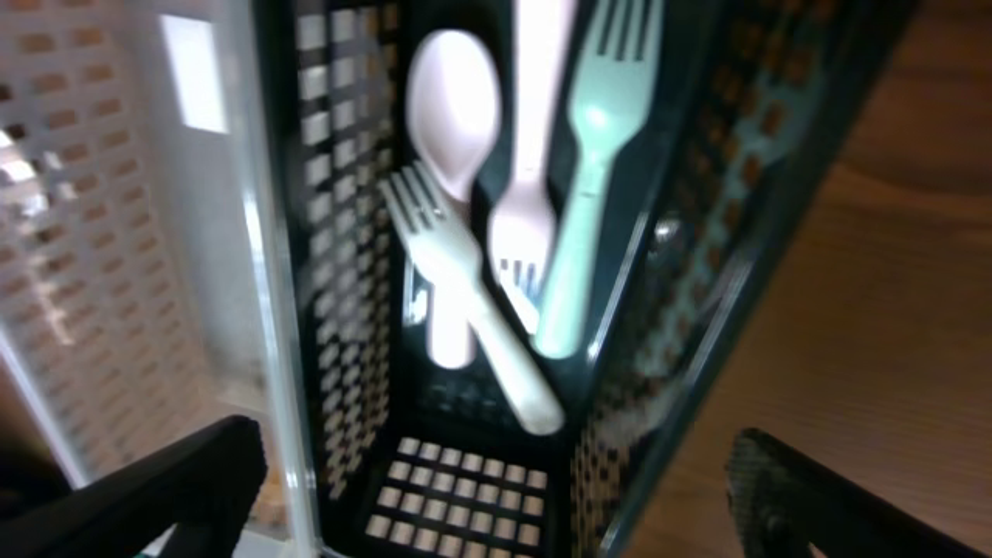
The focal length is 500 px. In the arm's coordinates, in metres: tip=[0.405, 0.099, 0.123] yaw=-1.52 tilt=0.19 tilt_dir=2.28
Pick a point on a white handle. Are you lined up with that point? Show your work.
White handle: pixel (535, 405)
Going straight down, the gripper lands at: (539, 209)
Gap right in the picture ≈ 0.003 m
Gap up in the picture ≈ -0.108 m
Picture right, in the arm's axes = (cos(yaw), sin(yaw)) = (cos(-1.52), sin(-1.52)) = (0.051, -0.999)
Picture up, in the arm's axes = (-sin(yaw), cos(yaw)) = (0.999, 0.051)
Move = gap right × picture right + gap up × picture up = 0.003 × (0.051, -0.999) + (-0.108) × (0.999, 0.051) = (-0.108, -0.009) m
Goal = tip + move = (0.405, 0.099) + (-0.108, -0.009) = (0.297, 0.090) m
Distance to move = √((-0.108)² + (-0.009)²) = 0.108 m
Lined up (within 0.02 m)? 0.108 ≥ 0.02, so no
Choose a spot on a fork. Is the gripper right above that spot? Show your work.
Fork: pixel (436, 237)
Going straight down, the gripper lands at: (539, 209)
Gap right in the picture ≈ -0.042 m
Gap up in the picture ≈ -0.014 m
Picture right, in the arm's axes = (cos(yaw), sin(yaw)) = (cos(-1.52), sin(-1.52)) = (0.051, -0.999)
Picture up, in the arm's axes = (-sin(yaw), cos(yaw)) = (0.999, 0.051)
Move = gap right × picture right + gap up × picture up = -0.042 × (0.051, -0.999) + (-0.014) × (0.999, 0.051) = (-0.016, 0.041) m
Goal = tip + move = (0.405, 0.099) + (-0.016, 0.041) = (0.389, 0.140) m
Distance to move = √((-0.016)² + 0.041²) = 0.044 m
Lined up (within 0.02 m)? 0.044 ≥ 0.02, so no
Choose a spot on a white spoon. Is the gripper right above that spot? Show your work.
White spoon: pixel (453, 90)
Going straight down, the gripper lands at: (539, 209)
Gap right in the picture ≈ -0.034 m
Gap up in the picture ≈ 0.042 m
Picture right, in the arm's axes = (cos(yaw), sin(yaw)) = (cos(-1.52), sin(-1.52)) = (0.051, -0.999)
Picture up, in the arm's axes = (-sin(yaw), cos(yaw)) = (0.999, 0.051)
Move = gap right × picture right + gap up × picture up = -0.034 × (0.051, -0.999) + 0.042 × (0.999, 0.051) = (0.040, 0.036) m
Goal = tip + move = (0.405, 0.099) + (0.040, 0.036) = (0.445, 0.135) m
Distance to move = √(0.040² + 0.036²) = 0.054 m
Lined up (within 0.02 m)? 0.054 ≥ 0.02, so no
